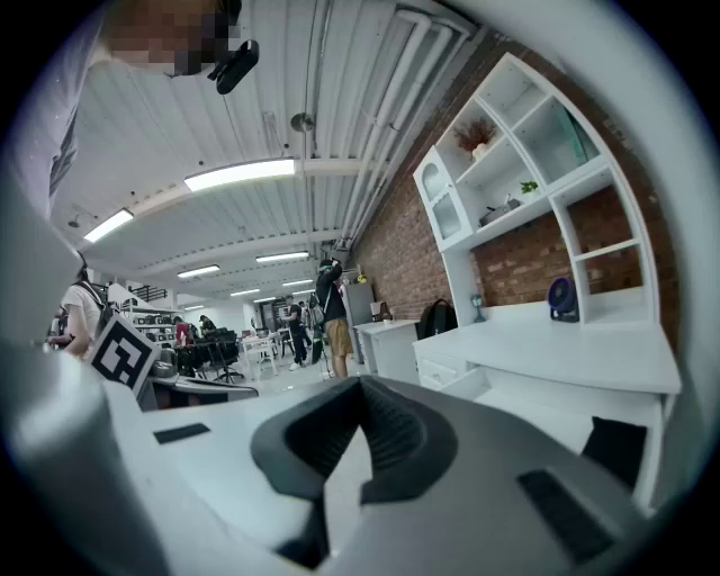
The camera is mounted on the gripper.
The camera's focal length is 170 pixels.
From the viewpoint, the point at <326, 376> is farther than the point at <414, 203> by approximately 0.88 metres.
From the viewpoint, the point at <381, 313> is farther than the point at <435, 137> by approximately 1.68 metres.
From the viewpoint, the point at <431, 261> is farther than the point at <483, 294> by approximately 0.53 metres.
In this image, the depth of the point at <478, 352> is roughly 0.54 metres.
